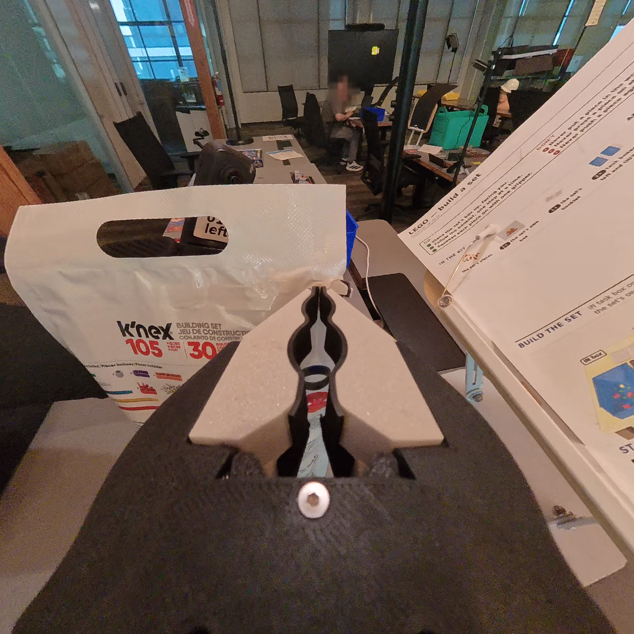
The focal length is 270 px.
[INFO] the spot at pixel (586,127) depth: 24.1 cm
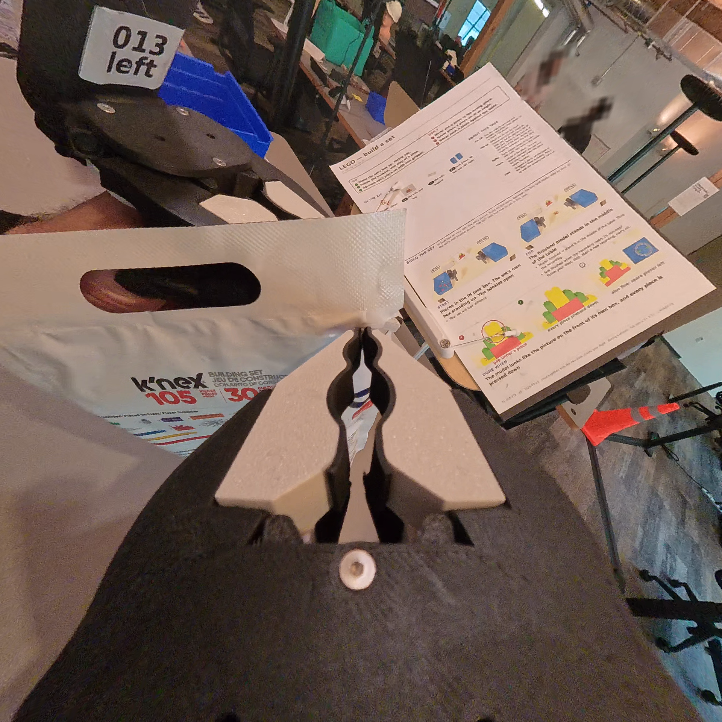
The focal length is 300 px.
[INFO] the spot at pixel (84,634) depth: 4.5 cm
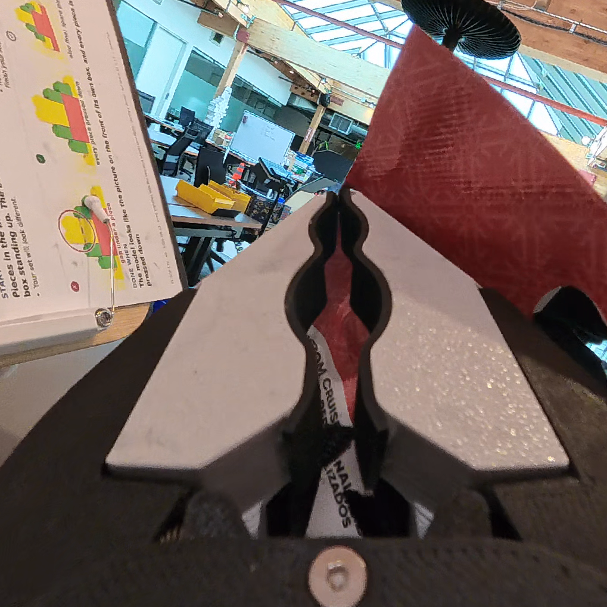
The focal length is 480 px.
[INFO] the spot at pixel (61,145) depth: 33.1 cm
